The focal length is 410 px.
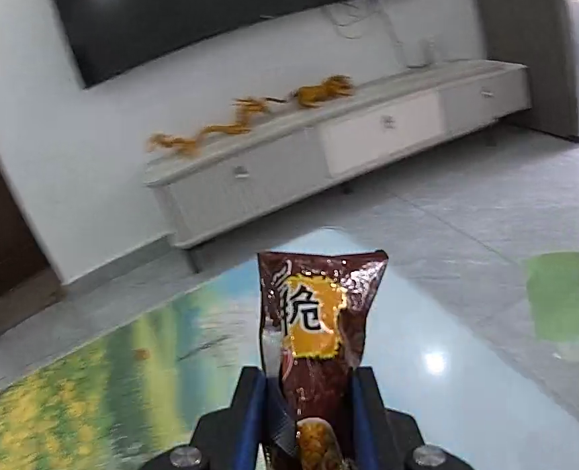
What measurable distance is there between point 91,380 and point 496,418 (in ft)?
1.43

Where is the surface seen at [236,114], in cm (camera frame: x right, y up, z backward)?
(-22.4, 50.5, -166.8)

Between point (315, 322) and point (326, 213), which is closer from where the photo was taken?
point (315, 322)

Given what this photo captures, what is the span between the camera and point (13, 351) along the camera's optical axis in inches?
60.34

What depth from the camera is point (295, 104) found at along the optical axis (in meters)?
1.70

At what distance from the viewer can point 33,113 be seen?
1434mm

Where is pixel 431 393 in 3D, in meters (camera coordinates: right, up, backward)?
(0.111, -0.123, -0.292)

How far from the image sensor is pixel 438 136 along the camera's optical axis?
1.74 m

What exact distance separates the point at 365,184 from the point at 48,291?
1748 millimetres

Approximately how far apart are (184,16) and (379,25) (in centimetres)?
90.2

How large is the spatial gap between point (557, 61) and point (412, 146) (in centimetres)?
87.6

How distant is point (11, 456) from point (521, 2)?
2.35 m

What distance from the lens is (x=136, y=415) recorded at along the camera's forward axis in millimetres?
366

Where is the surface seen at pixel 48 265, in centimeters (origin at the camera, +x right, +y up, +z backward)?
(-149.2, -15.8, -223.2)

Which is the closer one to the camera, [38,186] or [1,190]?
[38,186]

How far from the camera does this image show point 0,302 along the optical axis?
6.908 feet

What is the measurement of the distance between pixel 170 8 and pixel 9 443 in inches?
61.24

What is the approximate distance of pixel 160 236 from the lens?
180.6 cm

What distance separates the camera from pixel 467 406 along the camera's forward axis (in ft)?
0.89

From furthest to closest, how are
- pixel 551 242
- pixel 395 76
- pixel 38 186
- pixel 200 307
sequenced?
pixel 395 76 > pixel 38 186 > pixel 551 242 > pixel 200 307

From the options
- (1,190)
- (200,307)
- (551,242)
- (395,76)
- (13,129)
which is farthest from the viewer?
(1,190)

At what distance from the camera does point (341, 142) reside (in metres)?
1.61

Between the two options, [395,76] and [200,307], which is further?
[395,76]
